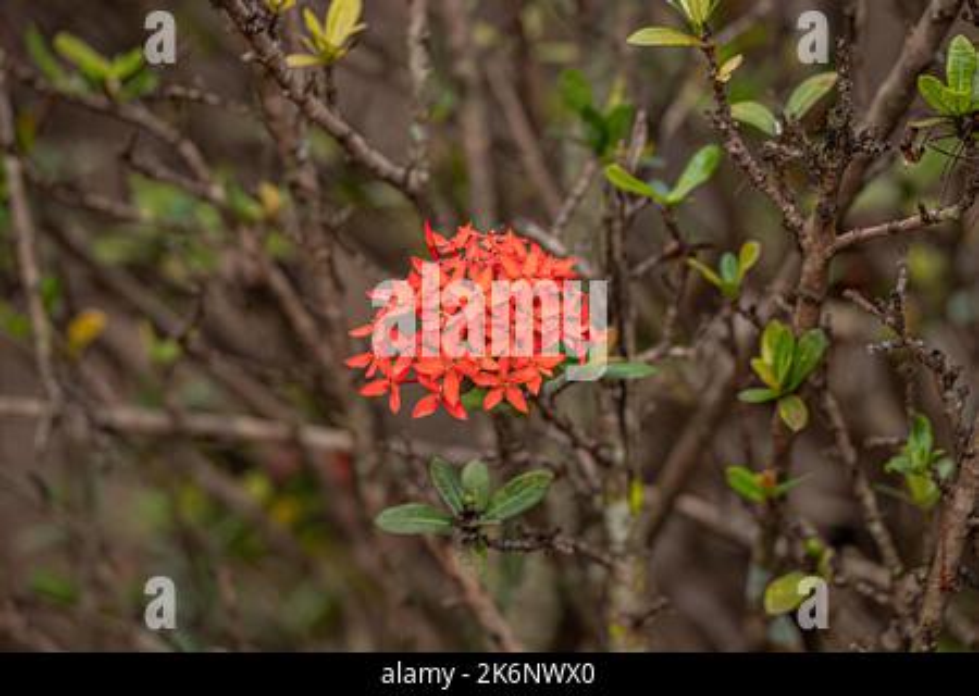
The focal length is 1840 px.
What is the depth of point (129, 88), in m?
0.66
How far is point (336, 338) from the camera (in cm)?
65.5
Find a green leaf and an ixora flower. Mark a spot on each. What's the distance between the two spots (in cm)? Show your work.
Green leaf: at (414, 520), depth ≈ 54.4 cm
Ixora flower: at (479, 325), depth ≈ 50.7 cm
Offset in the image plane ≈ 6.1 cm
Depth offset = 54.4 - 50.7 = 3.7 cm
Straight-line distance = sqrt(offset in the image plane^2 + depth offset^2) = sqrt(6.1^2 + 3.7^2) = 7.1 cm
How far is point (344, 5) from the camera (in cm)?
56.8
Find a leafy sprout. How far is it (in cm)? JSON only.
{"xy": [466, 501], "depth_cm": 54.7}
